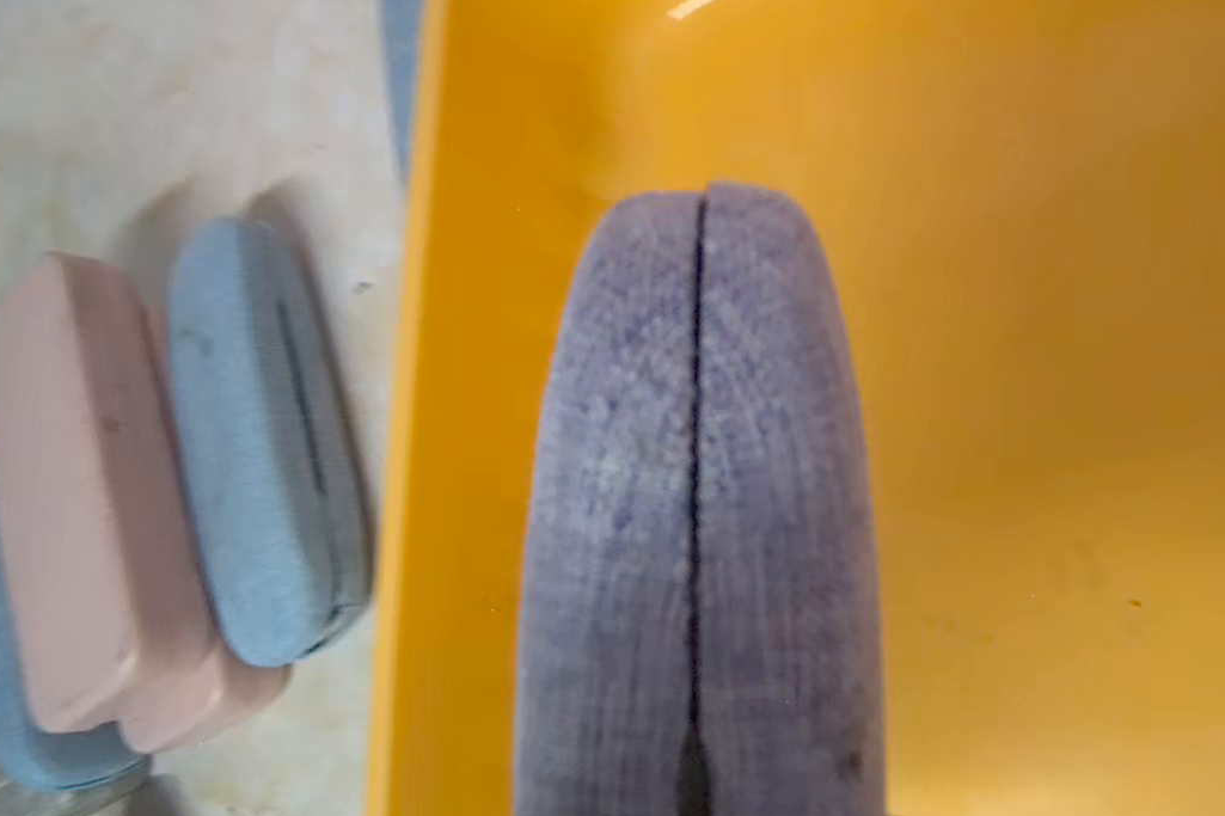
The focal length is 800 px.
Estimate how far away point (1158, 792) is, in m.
0.177
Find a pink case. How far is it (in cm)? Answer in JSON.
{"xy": [128, 660], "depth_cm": 26.8}
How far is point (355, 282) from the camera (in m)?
0.314
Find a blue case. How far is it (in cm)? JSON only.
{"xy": [256, 391], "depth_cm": 28.3}
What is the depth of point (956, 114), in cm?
20.6
